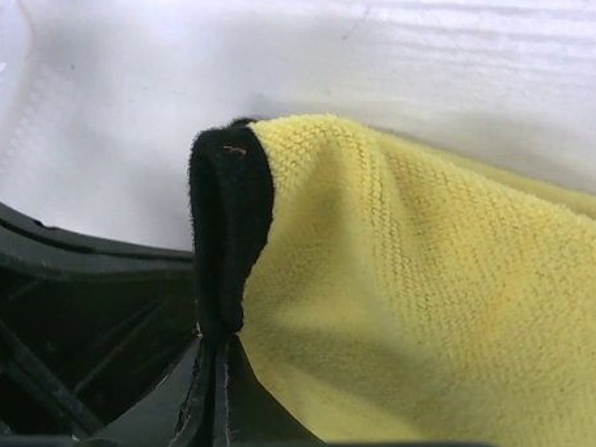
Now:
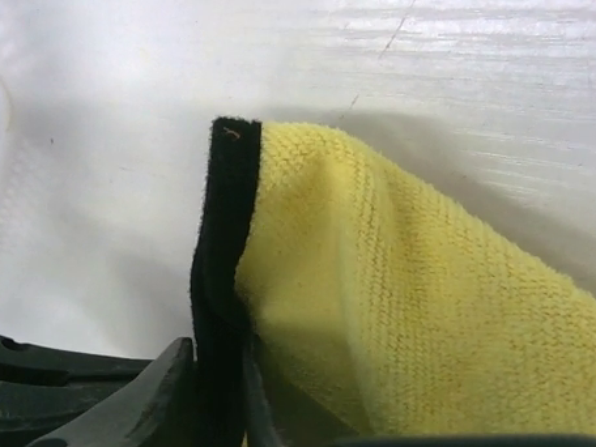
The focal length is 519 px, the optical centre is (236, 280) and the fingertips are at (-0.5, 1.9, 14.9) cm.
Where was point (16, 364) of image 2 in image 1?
[48, 237]
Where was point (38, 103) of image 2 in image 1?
[60, 30]
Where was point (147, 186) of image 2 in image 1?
[168, 104]
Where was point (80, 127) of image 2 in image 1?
[101, 50]
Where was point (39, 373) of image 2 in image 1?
[70, 245]
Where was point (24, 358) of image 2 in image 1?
[54, 235]
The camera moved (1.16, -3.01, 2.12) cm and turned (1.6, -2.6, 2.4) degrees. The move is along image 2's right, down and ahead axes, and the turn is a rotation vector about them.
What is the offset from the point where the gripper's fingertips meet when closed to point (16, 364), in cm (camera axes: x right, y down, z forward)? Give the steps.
Same point in image 1: (48, 237)
Lens distortion: small
With the camera's turn undone = (48, 237) rotated by (-1.6, 2.6, -2.4) degrees = (73, 259)
Disparity in y = 259 - 364 = -105 px
Pixels from centre = 259 - 280 = -21 px
Depth = (focal length · move down - pixels from centre · move ahead) / disparity = (519 · (-3.01) - (-21) · 2.12) / (-105) = (-1562.19 - (-44.52)) / (-105) = -1517.67 / (-105) = 14.5 cm
Right of the camera = (x - centre x) · depth / focal length = (16 - 236) · 14.5 / 519 = -6.1 cm
Down from the camera = (y - centre y) · depth / focal length = (364 - 280) · 14.5 / 519 = 2.3 cm
Offset = (right, down, depth) - fingertips = (-6.1, 2.3, 14.5) - (-0.5, 1.9, 14.9) = (-5.6, 0.4, -0.4) cm
Would closing now pinch that exact spot? no
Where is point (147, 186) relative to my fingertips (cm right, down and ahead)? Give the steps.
Same point in image 1: (168, 104)
Lens distortion: small
With the camera's turn undone = (168, 104) rotated by (-1.6, 2.6, -2.4) degrees = (185, 123)
Disparity in y = 123 - 186 = -63 px
Pixels from centre = 123 - 280 = -157 px
Depth = (focal length · move down - pixels from centre · move ahead) / disparity = (519 · (-3.01) - (-157) · 2.12) / (-63) = (-1562.19 - (-332.84)) / (-63) = -1229.35 / (-63) = 19.5 cm
Right of the camera = (x - centre x) · depth / focal length = (147 - 236) · 19.5 / 519 = -3.3 cm
Down from the camera = (y - centre y) · depth / focal length = (186 - 280) · 19.5 / 519 = -3.5 cm
Offset = (right, down, depth) - fingertips = (-3.3, -3.5, 19.5) - (-0.5, 1.9, 14.9) = (-2.8, -5.4, 4.6) cm
Would closing now pinch that exact spot? no
